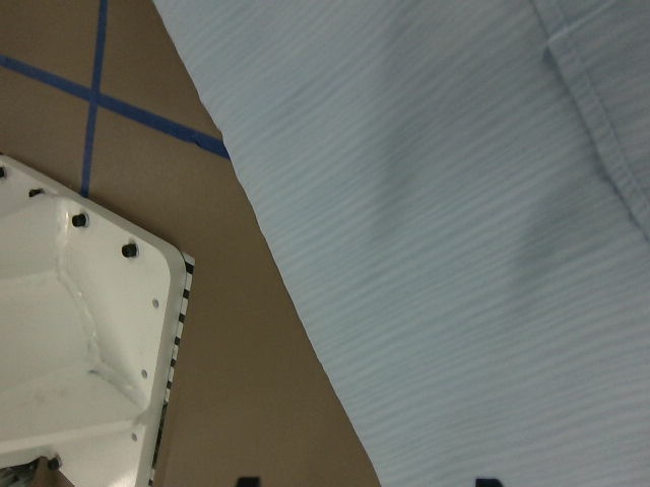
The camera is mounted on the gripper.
Prompt: Depth reading at pixel x=299, y=108? Report lengths in cm.
Response: Roughly 21.0 centimetres.

Prompt: what's the real distance pixel x=608, y=89 to pixel x=440, y=119
Report lengths in cm.
Response: I'd say 5.6 centimetres.

Prompt: So how far is pixel x=320, y=261 from pixel x=556, y=405? Report lengths in cm.
Response: Around 11.3 centimetres, point to point.

Prompt: Looking at this photo, what's the depth of pixel x=608, y=89? Report lengths in cm.
Response: I'd say 15.4 centimetres.

Prompt: Taking 40 centimetres as the threshold, is pixel x=570, y=353 beyond it from the camera? True or false?
Response: false

Prompt: Which lies at the greater depth: pixel x=440, y=119 or pixel x=320, y=261?
Response: It's pixel x=320, y=261.

Prompt: Quick one: depth of pixel x=556, y=405? Report lengths in cm.
Response: It's roughly 17.5 centimetres from the lens.

Prompt: From where this photo was taken, how far away is pixel x=473, y=223? Report lengths in cm.
Response: Depth: 18.0 centimetres.

